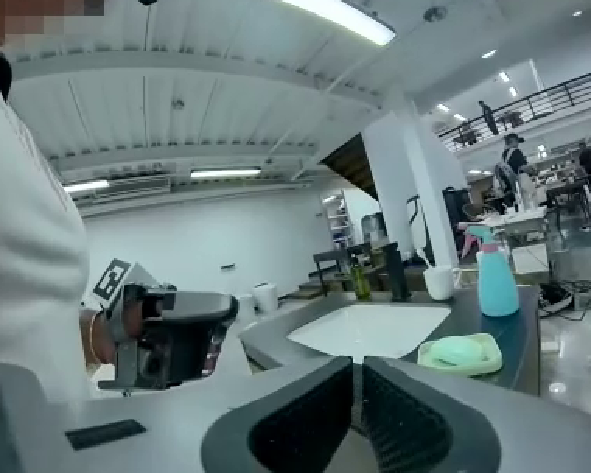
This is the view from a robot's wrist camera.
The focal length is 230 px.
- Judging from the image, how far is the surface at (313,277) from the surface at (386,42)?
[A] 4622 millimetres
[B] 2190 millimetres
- A
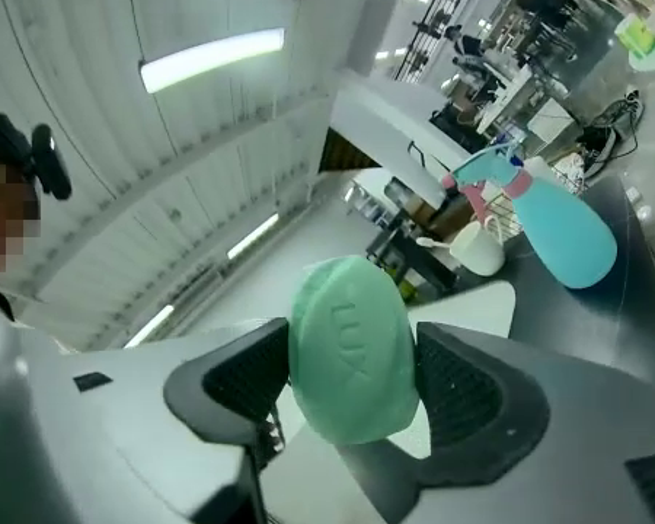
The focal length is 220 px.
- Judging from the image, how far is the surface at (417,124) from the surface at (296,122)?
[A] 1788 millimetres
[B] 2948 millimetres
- A
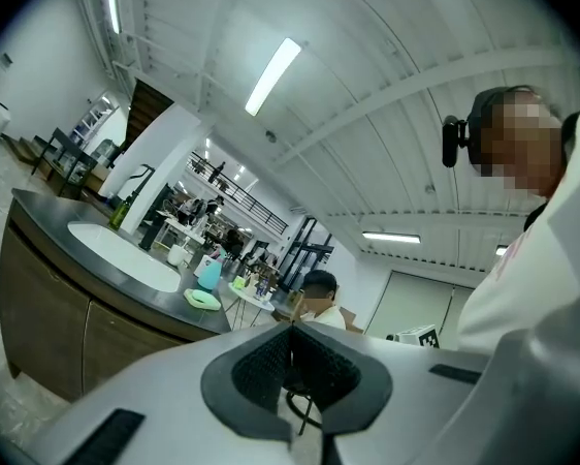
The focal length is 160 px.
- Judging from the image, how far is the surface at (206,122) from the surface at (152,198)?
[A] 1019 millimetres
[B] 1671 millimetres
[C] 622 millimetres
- B
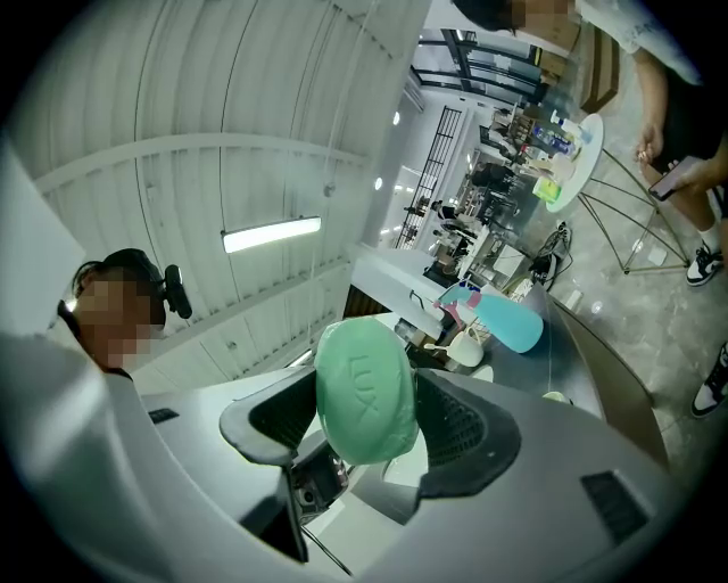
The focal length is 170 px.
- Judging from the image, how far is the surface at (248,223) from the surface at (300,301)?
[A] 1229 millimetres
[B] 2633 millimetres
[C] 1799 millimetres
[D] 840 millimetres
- C
